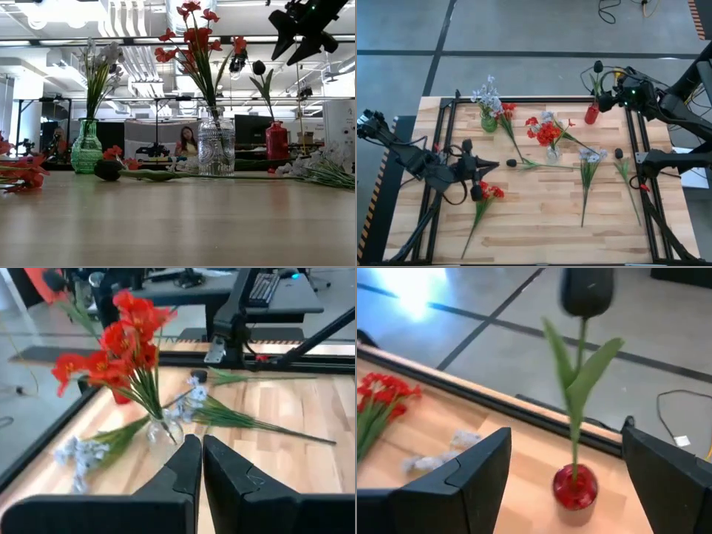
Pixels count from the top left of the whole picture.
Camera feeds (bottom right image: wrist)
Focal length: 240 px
Gripper-to-small red vase @ (574,486) alignment offset, please. -> 15 millimetres to the right / 125 millimetres down
How far must the jaws travel forward to reach the level of the small red vase @ (574,486)? -> 115 millimetres
to get to the dark flower @ (586,289), which way does the gripper go and how far on each axis -> 10 millimetres to the right / 67 millimetres up / 56 millimetres forward
